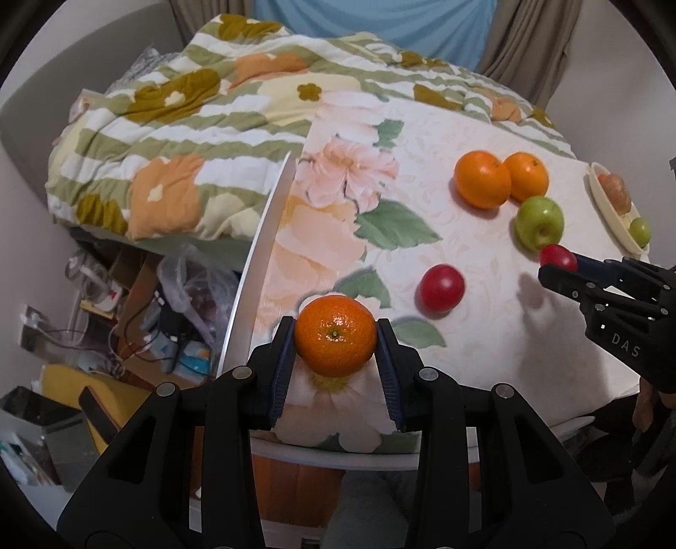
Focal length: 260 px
Query: From where this photo was taken, how far away is the small orange mandarin at pixel (x=335, y=341)? Report lengths in mm. Number only.
Result: 99
Query: Would you say the point at (x=316, y=407) sits under 60 mm away from the camera? Write 1 for yes and 0 for no.
Result: 0
Query: Camera-to-striped flowered quilt at pixel (x=178, y=139) range? Report lengths in mm. Number only.
Result: 522
Query: For the point at (x=535, y=314) and the point at (x=418, y=445), whose distance to the camera is larger?
Result: point at (x=535, y=314)
Query: If I'm looking through this camera, how far away is the point at (x=116, y=202)? Report lengths in mm. Number only.
Result: 460
Query: The point at (x=290, y=250) further away than the point at (x=290, y=460)? Write 1 for yes and 0 for no.
Result: 1
